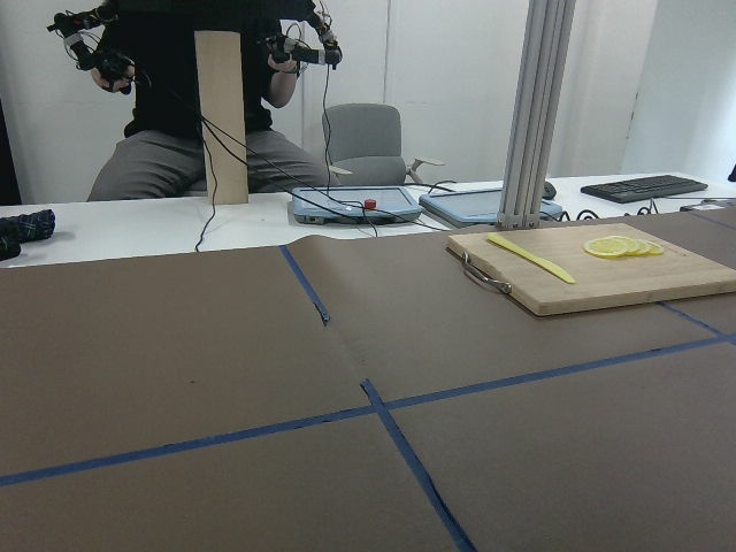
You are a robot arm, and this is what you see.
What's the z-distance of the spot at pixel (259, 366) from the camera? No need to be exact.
The spot at pixel (259, 366) has a depth from the camera of 19 inches.
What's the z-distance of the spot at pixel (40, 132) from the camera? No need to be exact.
The spot at pixel (40, 132) has a depth from the camera of 87 inches.
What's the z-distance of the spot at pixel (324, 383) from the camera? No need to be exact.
The spot at pixel (324, 383) has a depth from the camera of 19 inches.
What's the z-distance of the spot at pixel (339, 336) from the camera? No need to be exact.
The spot at pixel (339, 336) has a depth from the camera of 22 inches.
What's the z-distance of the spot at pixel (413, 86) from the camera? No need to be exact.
The spot at pixel (413, 86) has a depth from the camera of 108 inches.
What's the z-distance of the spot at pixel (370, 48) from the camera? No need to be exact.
The spot at pixel (370, 48) has a depth from the camera of 102 inches.
